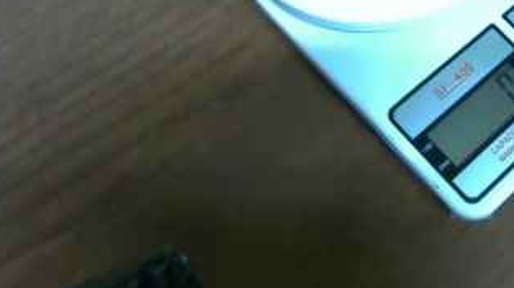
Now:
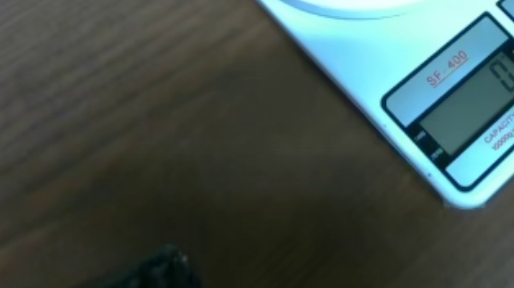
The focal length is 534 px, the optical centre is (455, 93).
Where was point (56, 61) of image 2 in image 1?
[68, 74]
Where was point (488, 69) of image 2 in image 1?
[495, 81]
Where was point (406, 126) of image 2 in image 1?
[414, 138]
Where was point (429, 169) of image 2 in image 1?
[436, 180]
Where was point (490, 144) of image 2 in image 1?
[497, 156]
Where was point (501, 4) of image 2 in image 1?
[507, 15]
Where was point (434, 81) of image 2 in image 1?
[441, 92]
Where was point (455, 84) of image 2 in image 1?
[462, 95]
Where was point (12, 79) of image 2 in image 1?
[25, 92]
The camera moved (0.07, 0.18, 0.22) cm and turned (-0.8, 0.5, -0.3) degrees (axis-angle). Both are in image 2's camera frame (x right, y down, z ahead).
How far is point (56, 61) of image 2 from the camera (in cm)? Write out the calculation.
Same point in image 1: (68, 74)
Lens distortion: too large to triangulate
Estimated depth ≈ 26.3 cm
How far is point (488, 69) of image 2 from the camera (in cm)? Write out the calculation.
Same point in image 1: (495, 81)
Lens distortion: small
Without the rotation = (495, 81) rotated by (0.8, -0.5, 0.3) degrees = (490, 74)
Shift in y = 74 - 69 = 5 px, too small to triangulate
Estimated depth ≈ 24.0 cm
